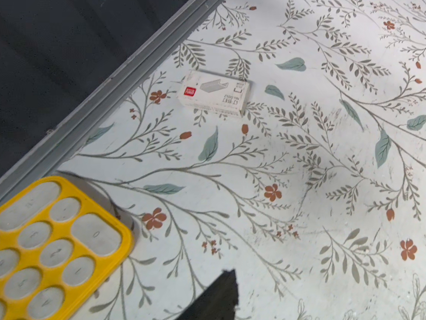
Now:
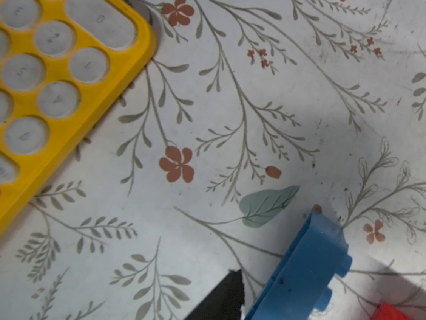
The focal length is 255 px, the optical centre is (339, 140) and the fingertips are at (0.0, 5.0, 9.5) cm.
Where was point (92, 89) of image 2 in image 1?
[75, 290]
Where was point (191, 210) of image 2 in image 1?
out of view
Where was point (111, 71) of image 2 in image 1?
[94, 273]
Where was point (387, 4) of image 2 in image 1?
[301, 201]
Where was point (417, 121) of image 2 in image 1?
[324, 283]
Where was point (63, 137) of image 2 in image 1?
out of view
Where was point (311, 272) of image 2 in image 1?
out of view
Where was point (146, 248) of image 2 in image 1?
out of view
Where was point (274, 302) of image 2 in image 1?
out of view
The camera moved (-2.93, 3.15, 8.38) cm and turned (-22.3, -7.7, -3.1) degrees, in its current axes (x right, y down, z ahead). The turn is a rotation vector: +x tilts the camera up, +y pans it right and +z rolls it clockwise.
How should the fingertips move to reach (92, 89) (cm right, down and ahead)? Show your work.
Same point in image 1: (75, 290)
Lens distortion: small, but non-square pixels can throw off triangulation
Depth ~ 12.1 cm
Right of the camera = (x - centre x) * depth / focal length = (92 - 339) * 12.1 / 255 = -11.7 cm
Down from the camera = (y - centre y) * depth / focal length = (89 - 140) * 12.1 / 255 = -2.4 cm
From the fingertips = (right, down, depth) - fingertips = (-11.7, -2.4, 12.1) - (0.0, 5.0, 9.5) = (-11.7, -7.4, 2.6) cm
Would the fingertips close on that exact spot? no
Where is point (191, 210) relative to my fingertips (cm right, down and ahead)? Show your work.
Same point in image 1: out of view, so can't triangulate
Depth ~ 13.3 cm
Right of the camera ~ -7.7 cm
Down from the camera ~ 3.5 cm
From the fingertips = (right, down, depth) - fingertips = (-7.7, 3.5, 13.3) - (0.0, 5.0, 9.5) = (-7.7, -1.5, 3.8) cm
Would the fingertips close on that exact spot? no
